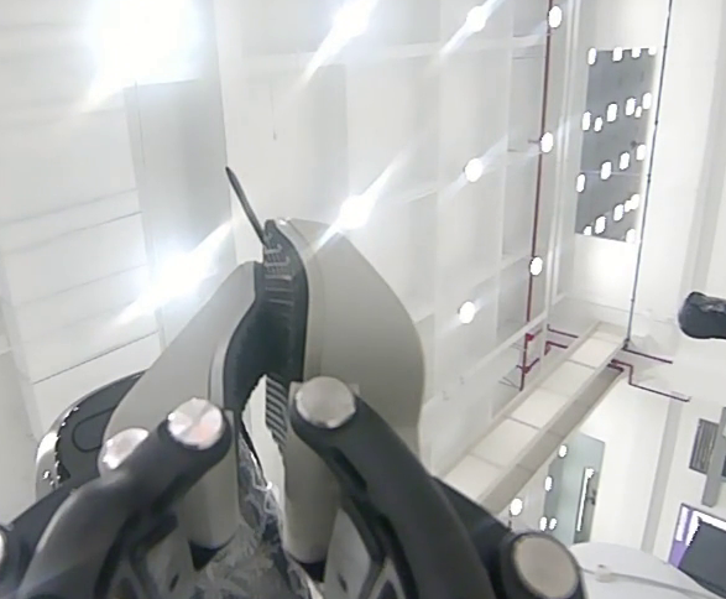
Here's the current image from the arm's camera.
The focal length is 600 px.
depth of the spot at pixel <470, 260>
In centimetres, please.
around 955.9 centimetres
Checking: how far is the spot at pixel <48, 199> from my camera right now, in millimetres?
around 4074 millimetres
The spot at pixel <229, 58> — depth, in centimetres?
around 532.8 centimetres
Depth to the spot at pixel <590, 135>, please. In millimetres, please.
around 11397 millimetres
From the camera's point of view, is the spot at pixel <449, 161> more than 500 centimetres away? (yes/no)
yes
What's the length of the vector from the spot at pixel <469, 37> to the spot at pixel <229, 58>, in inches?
around 169.2 inches
